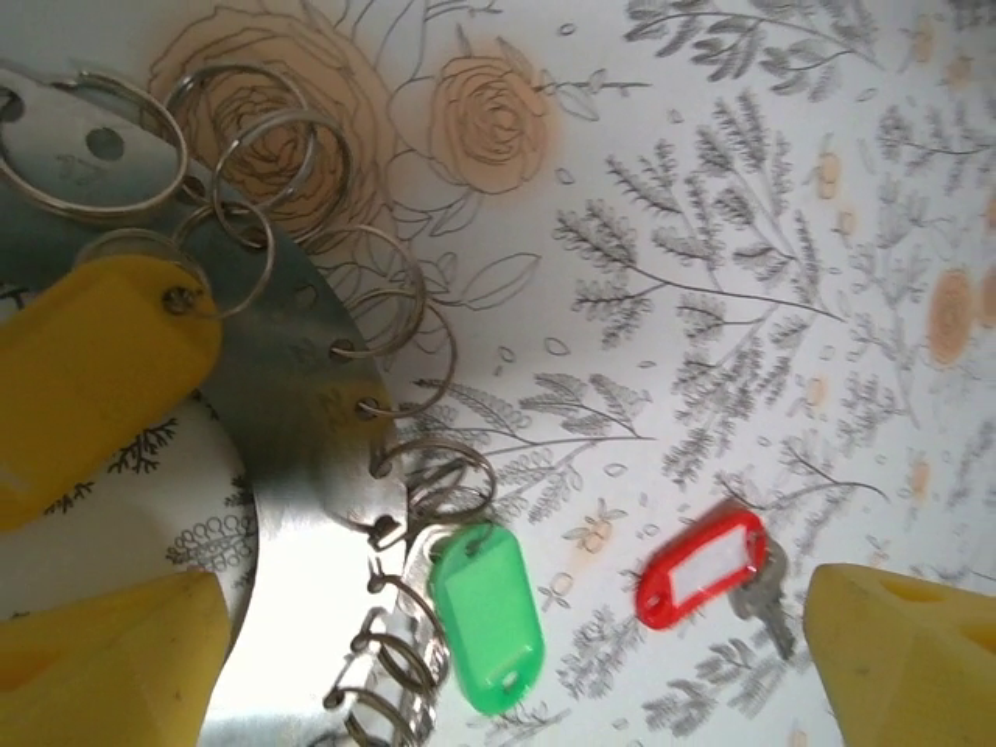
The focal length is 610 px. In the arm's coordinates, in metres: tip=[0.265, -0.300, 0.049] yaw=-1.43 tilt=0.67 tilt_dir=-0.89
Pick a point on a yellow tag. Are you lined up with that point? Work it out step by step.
Yellow tag: pixel (94, 374)
Going straight down, the gripper lands at: (416, 527)
Offset right in the image ≈ -0.051 m
Offset up in the image ≈ 0.037 m
Image right, in the arm's axes = (cos(yaw), sin(yaw)) = (cos(-1.43), sin(-1.43)) = (0.140, -0.990)
Image up, in the arm's axes = (-sin(yaw), cos(yaw)) = (0.990, 0.140)
Move = offset right × image right + offset up × image up = -0.051 × (0.140, -0.990) + 0.037 × (0.990, 0.140) = (0.029, 0.056) m
Target = tip + move = (0.265, -0.300) + (0.029, 0.056) = (0.294, -0.244) m
Distance to move = √(0.029² + 0.056²) = 0.063 m
Lined up (within 0.02 m)? 0.063 ≥ 0.02, so no
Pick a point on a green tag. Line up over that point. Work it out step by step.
Green tag: pixel (486, 617)
Going straight down, the gripper lands at: (416, 527)
Offset right in the image ≈ 0.014 m
Offset up in the image ≈ -0.022 m
Image right, in the arm's axes = (cos(yaw), sin(yaw)) = (cos(-1.43), sin(-1.43)) = (0.140, -0.990)
Image up, in the arm's axes = (-sin(yaw), cos(yaw)) = (0.990, 0.140)
Move = offset right × image right + offset up × image up = 0.014 × (0.140, -0.990) + (-0.022) × (0.990, 0.140) = (-0.020, -0.017) m
Target = tip + move = (0.265, -0.300) + (-0.020, -0.017) = (0.245, -0.317) m
Distance to move = √((-0.020)² + (-0.017)²) = 0.026 m
Already lined up (within 0.02 m)? 0.026 ≥ 0.02, so no
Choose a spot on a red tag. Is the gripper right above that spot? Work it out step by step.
Red tag: pixel (701, 568)
Going straight down, the gripper lands at: (416, 527)
Offset right in the image ≈ 0.087 m
Offset up in the image ≈ -0.032 m
Image right, in the arm's axes = (cos(yaw), sin(yaw)) = (cos(-1.43), sin(-1.43)) = (0.140, -0.990)
Image up, in the arm's axes = (-sin(yaw), cos(yaw)) = (0.990, 0.140)
Move = offset right × image right + offset up × image up = 0.087 × (0.140, -0.990) + (-0.032) × (0.990, 0.140) = (-0.019, -0.091) m
Target = tip + move = (0.265, -0.300) + (-0.019, -0.091) = (0.246, -0.391) m
Distance to move = √((-0.019)² + (-0.091)²) = 0.093 m
Lined up (within 0.02 m)? 0.093 ≥ 0.02, so no
